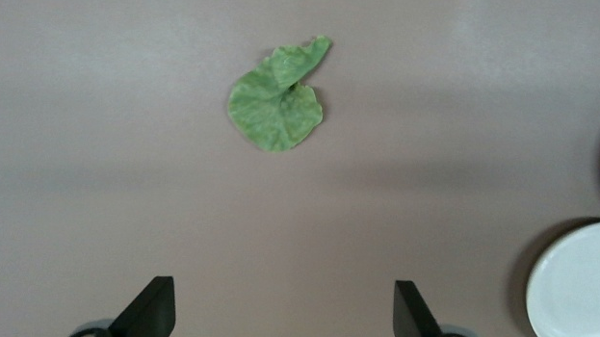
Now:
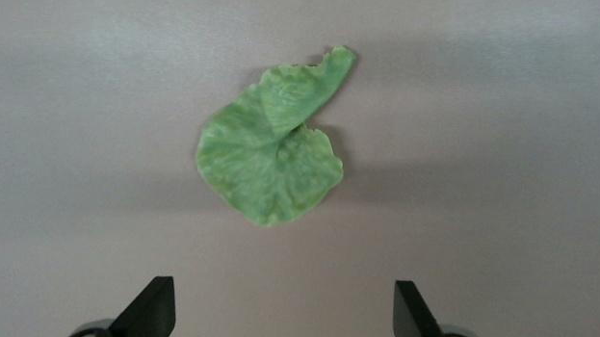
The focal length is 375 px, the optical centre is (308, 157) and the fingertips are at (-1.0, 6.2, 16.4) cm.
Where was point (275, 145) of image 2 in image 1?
[279, 97]
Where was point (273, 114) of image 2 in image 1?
[279, 75]
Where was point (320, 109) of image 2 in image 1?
[308, 74]
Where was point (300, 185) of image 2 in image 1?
[294, 125]
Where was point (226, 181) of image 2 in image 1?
[246, 122]
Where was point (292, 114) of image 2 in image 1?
[291, 75]
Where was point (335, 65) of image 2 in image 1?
[318, 47]
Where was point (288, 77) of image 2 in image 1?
[289, 52]
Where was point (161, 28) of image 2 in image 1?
[207, 21]
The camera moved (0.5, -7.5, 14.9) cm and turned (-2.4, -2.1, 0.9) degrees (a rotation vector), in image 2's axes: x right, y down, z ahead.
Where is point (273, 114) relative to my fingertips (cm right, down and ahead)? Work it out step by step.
Same point in image 1: (279, 75)
Lens distortion: small
With the camera's turn undone = (279, 75) rotated by (2.4, 2.1, -0.9) degrees = (291, 59)
Parallax in y = 59 - 114 = -55 px
Pixels from centre = 59 - 157 = -98 px
Depth = (focal length × move down - pixels from centre × move ahead) / parallax = (375 × (-7.5) - (-98) × 14.9) / (-55) = (-2812.5 - (-1460.2)) / (-55) = -1352.3 / (-55) = 24.6 cm
Right of the camera = (x - centre x) × depth / focal length = (273 - 308) × 24.6 / 375 = -2.3 cm
Down from the camera = (y - centre y) × depth / focal length = (114 - 157) × 24.6 / 375 = -2.8 cm
Offset = (right, down, depth) - fingertips = (-2.3, -2.8, 24.6) - (-1.0, 6.2, 16.4) = (-1.3, -9.0, 8.2) cm
Would the fingertips close on that exact spot? no
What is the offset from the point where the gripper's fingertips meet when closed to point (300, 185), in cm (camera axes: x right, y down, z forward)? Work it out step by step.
Same point in image 1: (294, 125)
Lens distortion: small
With the camera's turn undone = (294, 125) rotated by (2.4, 2.1, -0.9) degrees = (307, 109)
Parallax in y = 109 - 185 = -76 px
Pixels from centre = 109 - 157 = -48 px
Depth = (focal length × move down - pixels from centre × move ahead) / parallax = (375 × (-7.5) - (-48) × 14.9) / (-76) = (-2812.5 - (-715.2)) / (-76) = -2097.3 / (-76) = 27.6 cm
Right of the camera = (x - centre x) × depth / focal length = (300 - 308) × 27.6 / 375 = -0.6 cm
Down from the camera = (y - centre y) × depth / focal length = (185 - 157) × 27.6 / 375 = 2.1 cm
Offset = (right, down, depth) - fingertips = (-0.6, 2.1, 27.6) - (-1.0, 6.2, 16.4) = (0.4, -4.1, 11.2) cm
Would the fingertips close on that exact spot? no
